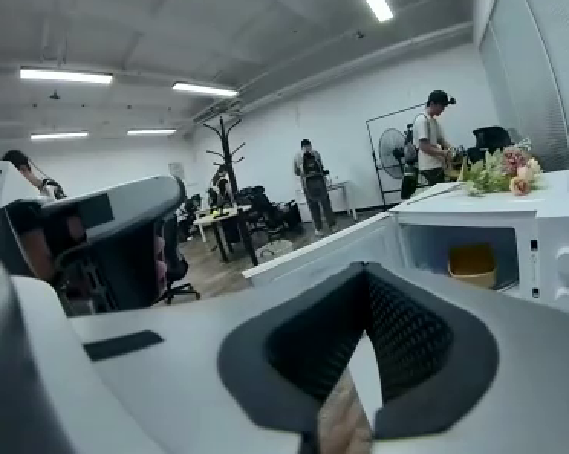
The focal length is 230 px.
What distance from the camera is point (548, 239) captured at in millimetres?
227

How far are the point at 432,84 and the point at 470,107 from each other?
0.789m

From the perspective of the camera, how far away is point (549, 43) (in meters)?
0.505

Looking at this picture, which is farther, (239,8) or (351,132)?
(351,132)

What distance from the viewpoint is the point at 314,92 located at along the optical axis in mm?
4363

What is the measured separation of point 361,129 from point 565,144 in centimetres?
349.8

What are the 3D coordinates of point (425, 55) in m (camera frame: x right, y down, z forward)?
(2.264, -2.855, 2.659)

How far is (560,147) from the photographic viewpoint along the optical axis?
89.1 centimetres

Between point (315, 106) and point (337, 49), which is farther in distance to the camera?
point (315, 106)

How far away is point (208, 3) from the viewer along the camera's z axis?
252.7 centimetres

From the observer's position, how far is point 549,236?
0.731 feet

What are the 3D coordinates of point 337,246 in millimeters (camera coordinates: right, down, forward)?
(112, 46, 508)

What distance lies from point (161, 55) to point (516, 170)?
537.4cm

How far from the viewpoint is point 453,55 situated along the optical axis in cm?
235.8

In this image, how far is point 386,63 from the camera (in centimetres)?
317.2

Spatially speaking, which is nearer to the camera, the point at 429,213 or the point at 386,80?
the point at 429,213

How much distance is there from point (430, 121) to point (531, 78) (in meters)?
1.180
